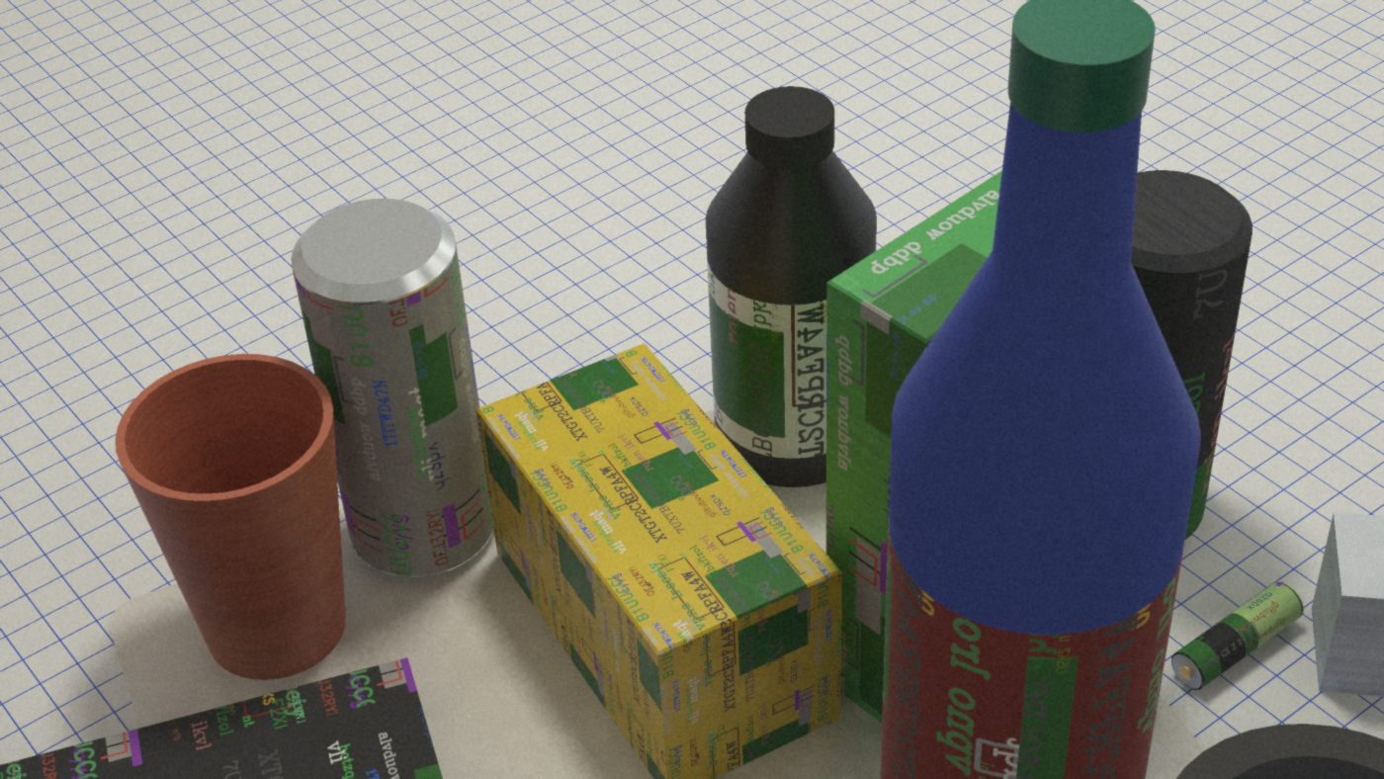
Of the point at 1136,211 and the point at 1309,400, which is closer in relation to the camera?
the point at 1136,211

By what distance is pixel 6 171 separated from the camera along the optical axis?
947mm

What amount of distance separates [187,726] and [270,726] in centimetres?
2.7

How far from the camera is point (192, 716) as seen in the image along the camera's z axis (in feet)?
2.245

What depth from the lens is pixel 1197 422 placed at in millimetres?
518

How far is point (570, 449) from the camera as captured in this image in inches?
27.14

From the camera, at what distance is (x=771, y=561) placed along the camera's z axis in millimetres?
648

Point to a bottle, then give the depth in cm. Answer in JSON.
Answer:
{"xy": [1043, 449], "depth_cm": 48.8}

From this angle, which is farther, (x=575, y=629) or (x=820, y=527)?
(x=820, y=527)

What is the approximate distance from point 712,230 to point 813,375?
63 mm

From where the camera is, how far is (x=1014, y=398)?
1.597 feet

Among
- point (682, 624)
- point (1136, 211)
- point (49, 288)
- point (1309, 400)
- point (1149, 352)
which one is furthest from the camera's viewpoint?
point (49, 288)

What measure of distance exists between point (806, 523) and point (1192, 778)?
0.586 ft

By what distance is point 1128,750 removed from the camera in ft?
1.850

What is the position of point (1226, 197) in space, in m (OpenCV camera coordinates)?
(0.172, -0.062, 0.675)

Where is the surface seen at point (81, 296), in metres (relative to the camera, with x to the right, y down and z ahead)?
(-0.255, -0.039, 0.877)

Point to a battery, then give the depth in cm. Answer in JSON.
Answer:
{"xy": [1237, 636], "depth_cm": 69.5}

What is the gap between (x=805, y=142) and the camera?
690 millimetres

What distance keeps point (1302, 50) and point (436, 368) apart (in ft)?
1.616
